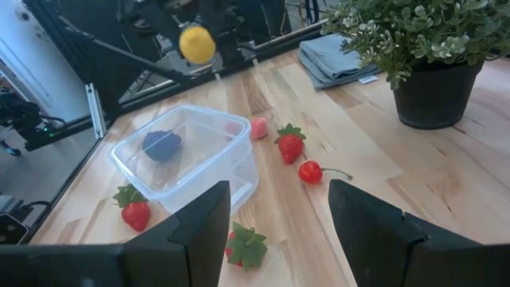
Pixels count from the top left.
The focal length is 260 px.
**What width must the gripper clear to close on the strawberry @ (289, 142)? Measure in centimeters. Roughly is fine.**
Around 3 centimeters

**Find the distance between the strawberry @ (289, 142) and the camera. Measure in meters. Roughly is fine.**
Around 0.32 meters

